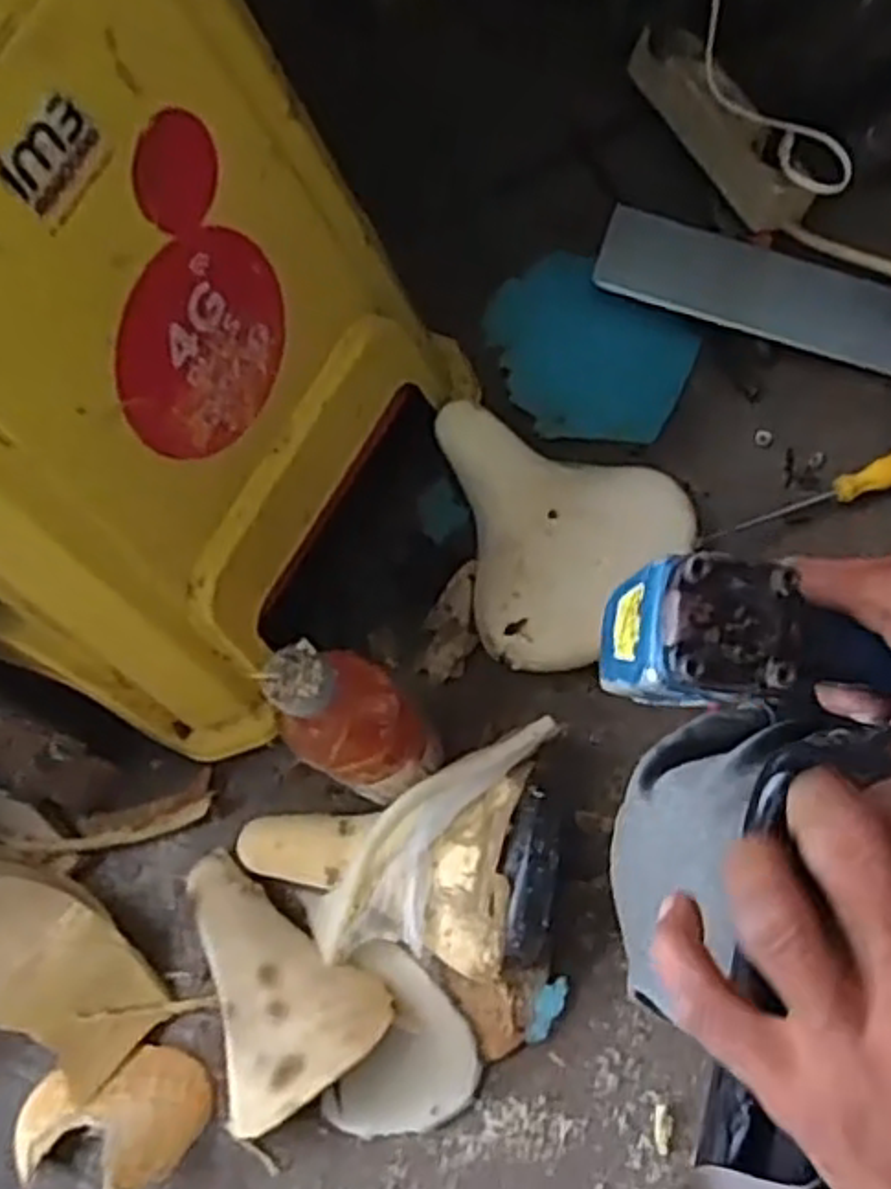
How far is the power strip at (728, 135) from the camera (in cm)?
82.0
